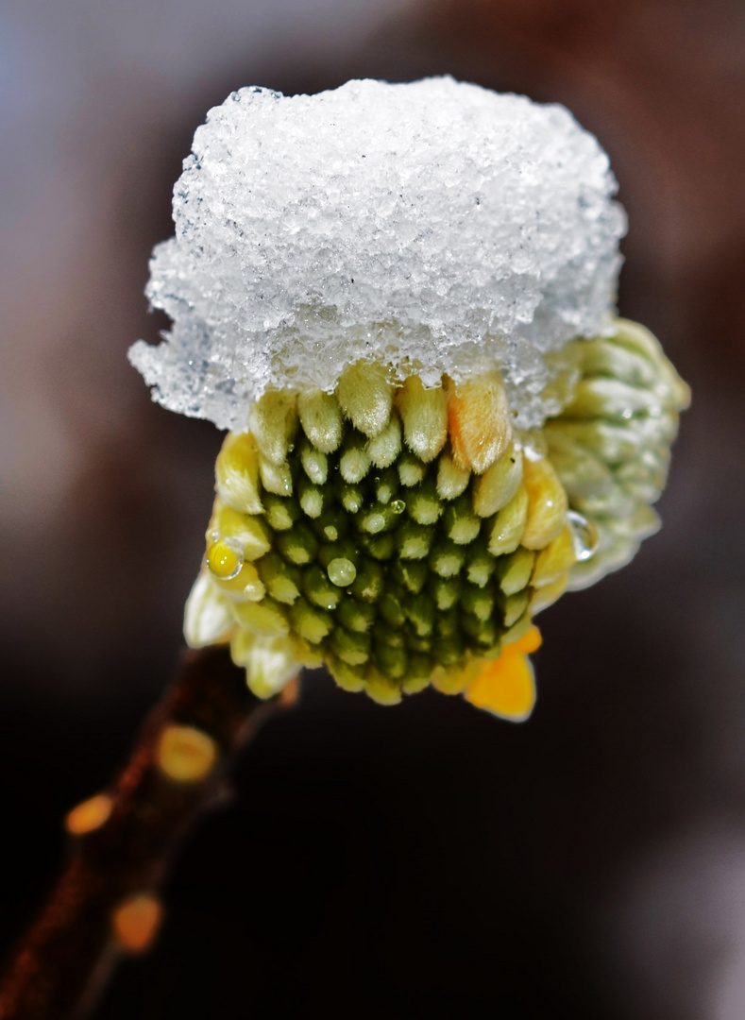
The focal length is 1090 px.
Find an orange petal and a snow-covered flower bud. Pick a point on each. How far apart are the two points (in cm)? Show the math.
Orange petal: at (504, 688), depth ≈ 8.8 cm
Snow-covered flower bud: at (406, 383), depth ≈ 7.4 cm
Offset in the image plane ≈ 2.5 cm
Depth offset = 8.8 − 7.4 = 1.4 cm
Total distance = √(offset in the image plane² + depth offset²) = √(2.5² + 1.4²) = 2.9 cm
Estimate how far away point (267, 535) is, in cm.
7.7
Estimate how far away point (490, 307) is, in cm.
7.4
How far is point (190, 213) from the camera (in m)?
0.071
